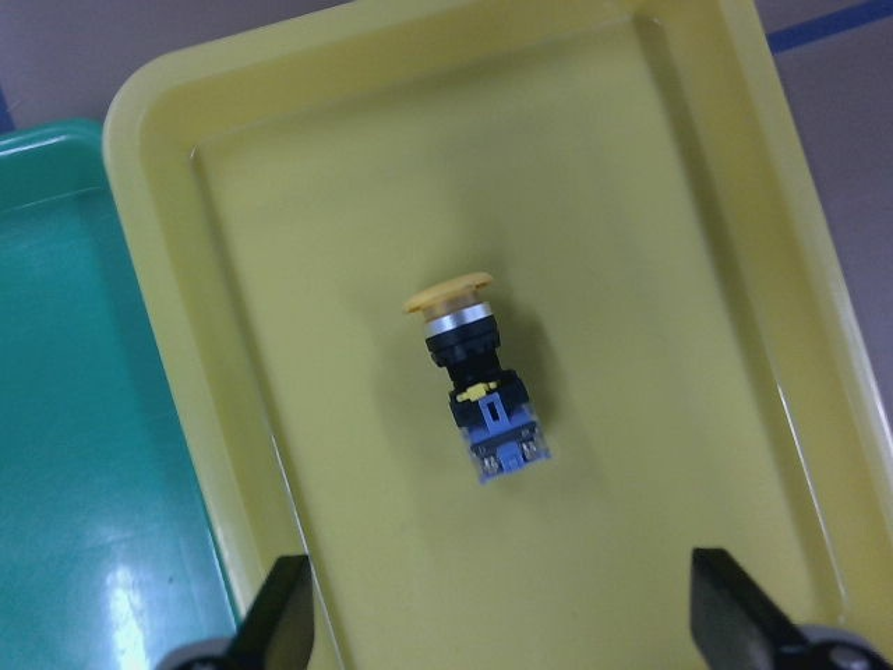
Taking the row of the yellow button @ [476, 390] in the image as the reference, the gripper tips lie below it.
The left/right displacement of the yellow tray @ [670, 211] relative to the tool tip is 9 cm to the right.
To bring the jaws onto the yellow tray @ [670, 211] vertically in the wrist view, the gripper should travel 10 cm up.
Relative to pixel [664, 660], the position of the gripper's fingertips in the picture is higher.
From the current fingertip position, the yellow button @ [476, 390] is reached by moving 0 cm to the left, 3 cm up and 9 cm forward.
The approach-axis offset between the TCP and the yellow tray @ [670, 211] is 14 cm.
